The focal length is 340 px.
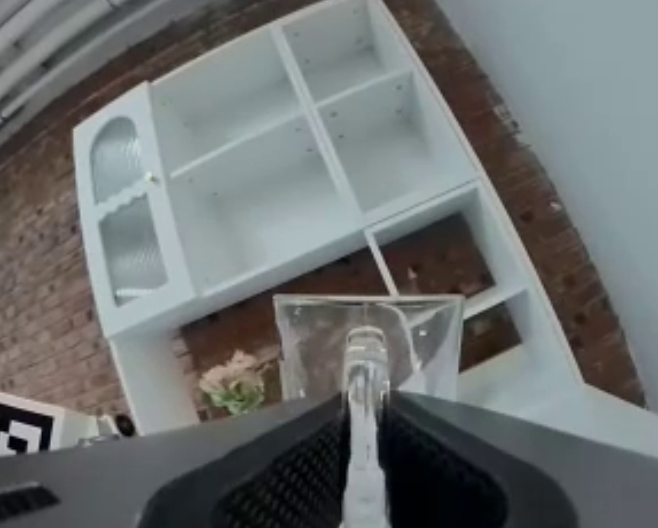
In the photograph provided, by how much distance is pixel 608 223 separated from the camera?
2.477ft

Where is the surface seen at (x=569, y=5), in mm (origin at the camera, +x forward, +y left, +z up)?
(511, -508, 546)

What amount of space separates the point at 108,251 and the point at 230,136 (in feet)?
1.694

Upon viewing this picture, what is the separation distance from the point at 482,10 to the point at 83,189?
1.328 metres

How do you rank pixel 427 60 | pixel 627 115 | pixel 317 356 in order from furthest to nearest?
pixel 427 60, pixel 627 115, pixel 317 356

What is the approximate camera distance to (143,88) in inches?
35.20

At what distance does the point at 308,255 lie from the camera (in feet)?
2.650

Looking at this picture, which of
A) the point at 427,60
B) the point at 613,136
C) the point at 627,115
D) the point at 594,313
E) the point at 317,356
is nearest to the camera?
the point at 317,356

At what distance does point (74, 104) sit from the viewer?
143.2cm

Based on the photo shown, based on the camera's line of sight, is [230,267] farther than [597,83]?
Yes

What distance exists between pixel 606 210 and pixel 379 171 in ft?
2.146

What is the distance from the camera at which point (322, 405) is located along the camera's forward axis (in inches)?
4.01

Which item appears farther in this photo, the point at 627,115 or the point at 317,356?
the point at 627,115

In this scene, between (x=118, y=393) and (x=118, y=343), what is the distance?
50.9 cm

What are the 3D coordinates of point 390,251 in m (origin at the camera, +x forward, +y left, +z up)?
(1.039, -0.188, 0.037)

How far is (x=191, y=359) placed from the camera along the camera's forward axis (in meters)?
1.144

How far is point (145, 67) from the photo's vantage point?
4.426ft

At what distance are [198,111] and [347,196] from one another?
0.670 meters

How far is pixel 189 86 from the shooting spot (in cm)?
95.4

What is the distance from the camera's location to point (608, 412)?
0.487 m

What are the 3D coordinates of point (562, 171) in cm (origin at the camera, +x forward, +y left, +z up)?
(86.8, -69.5, 26.6)

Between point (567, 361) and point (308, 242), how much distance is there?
620 millimetres

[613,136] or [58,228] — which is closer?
[613,136]
